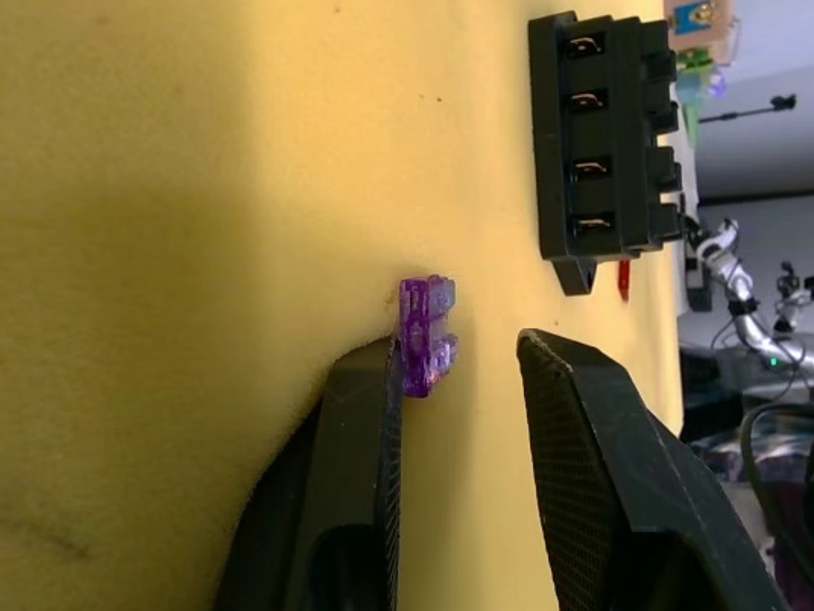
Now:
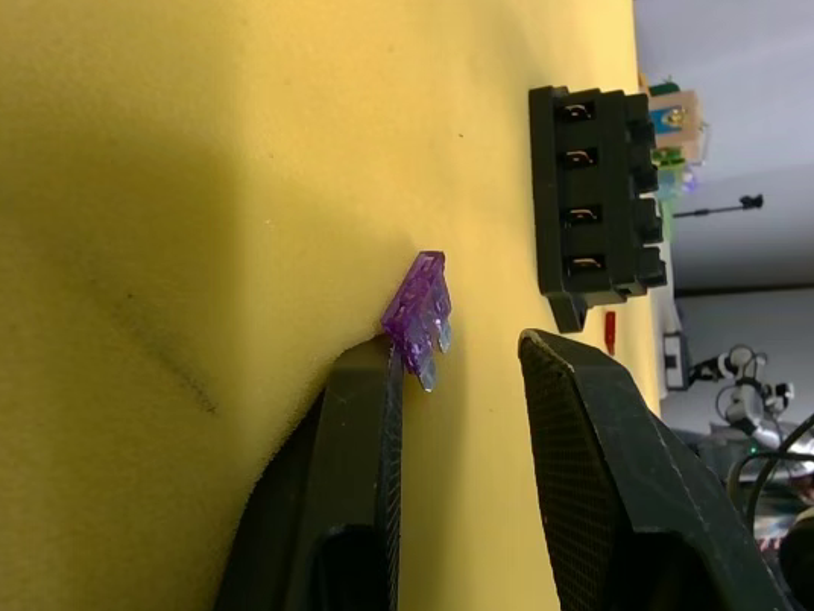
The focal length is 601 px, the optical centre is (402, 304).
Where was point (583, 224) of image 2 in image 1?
[591, 178]
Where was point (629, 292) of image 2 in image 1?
[642, 250]
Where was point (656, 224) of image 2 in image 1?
[674, 173]
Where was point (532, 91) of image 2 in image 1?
[532, 23]
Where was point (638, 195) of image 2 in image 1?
[655, 139]
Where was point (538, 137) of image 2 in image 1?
[539, 77]
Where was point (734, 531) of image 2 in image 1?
on the gripper
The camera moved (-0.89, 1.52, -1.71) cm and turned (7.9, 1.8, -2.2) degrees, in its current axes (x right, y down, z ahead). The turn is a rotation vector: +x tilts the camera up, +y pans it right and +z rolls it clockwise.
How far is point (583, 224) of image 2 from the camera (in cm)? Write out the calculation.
In image 1: (591, 178)
Lens distortion: small
Corrected for the turn = (591, 178) rotated by (-7.9, -1.8, 2.2) degrees = (570, 270)
Shift in y = 270 - 224 = 46 px
Pixels from centre = 270 - 304 = -34 px
Depth = (focal length · move down - pixels from centre · move ahead) / shift = (601 · 1.52 - (-34) · (-1.71)) / 46 = (913.52 - 58.14) / 46 = 855.38 / 46 = 18.6 cm
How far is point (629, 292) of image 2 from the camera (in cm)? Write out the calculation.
In image 1: (642, 250)
Lens distortion: small
Corrected for the turn = (642, 250) rotated by (-7.9, -1.8, 2.2) degrees = (620, 342)
Shift in y = 342 - 292 = 50 px
Pixels from centre = 342 - 304 = 38 px
Depth = (focal length · move down - pixels from centre · move ahead) / shift = (601 · 1.52 - 38 · (-1.71)) / 50 = (913.52 - (-64.98)) / 50 = 978.5 / 50 = 19.6 cm
